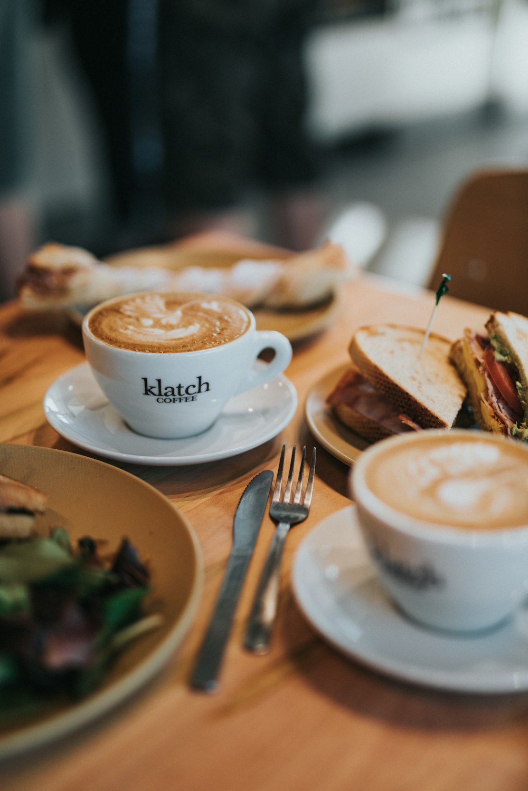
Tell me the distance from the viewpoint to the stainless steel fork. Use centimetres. About 52.8 cm.
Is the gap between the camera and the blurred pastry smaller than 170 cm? Yes.
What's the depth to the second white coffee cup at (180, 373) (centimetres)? 59.8 cm from the camera.
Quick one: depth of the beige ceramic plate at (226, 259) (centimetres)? Depth: 93.3 cm.
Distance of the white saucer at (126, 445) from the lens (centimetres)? Approximately 61.7 cm.
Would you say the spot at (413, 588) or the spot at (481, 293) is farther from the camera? The spot at (481, 293), it's more distant.
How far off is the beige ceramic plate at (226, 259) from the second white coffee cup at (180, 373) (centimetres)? 35.2 cm
